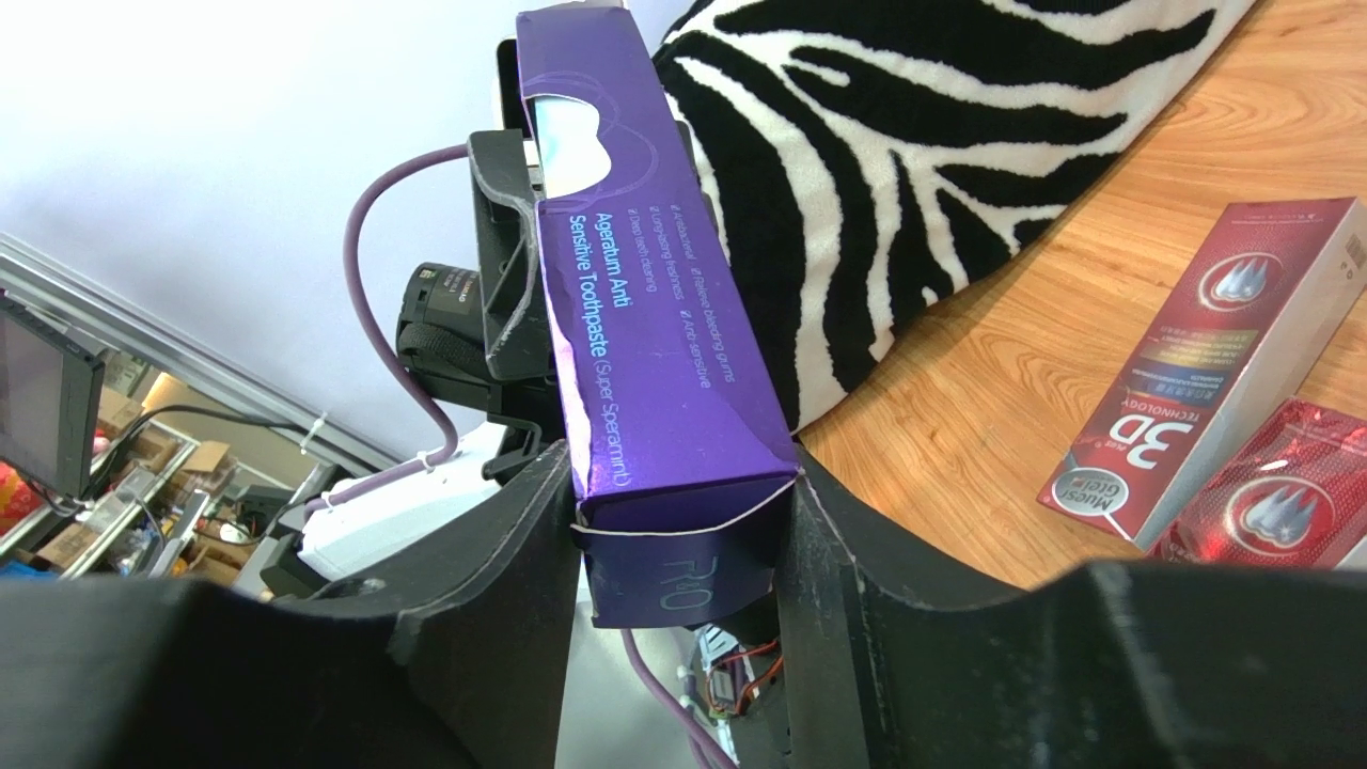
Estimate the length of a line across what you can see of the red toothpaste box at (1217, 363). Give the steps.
Real span: about 19.1 cm
Endpoints: (1107, 530), (1327, 199)
Apparent span = sqrt((1327 - 1107)^2 + (530 - 199)^2) = 397 px
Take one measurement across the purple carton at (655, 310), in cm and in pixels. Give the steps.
Real span: about 4.0 cm
Endpoints: (551, 324), (740, 300)
Apparent span = sqrt((740 - 551)^2 + (324 - 300)^2) = 191 px
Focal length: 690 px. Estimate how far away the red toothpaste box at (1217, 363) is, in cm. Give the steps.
Distance from the camera = focal length * real span / apparent span = 690 * 19.1 / 397 = 33.2 cm
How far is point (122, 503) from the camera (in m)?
3.94
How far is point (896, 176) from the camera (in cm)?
49.3
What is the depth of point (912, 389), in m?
0.55
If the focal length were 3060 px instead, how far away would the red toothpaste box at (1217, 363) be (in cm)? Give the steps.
Distance from the camera = focal length * real span / apparent span = 3060 * 19.1 / 397 = 147.2 cm
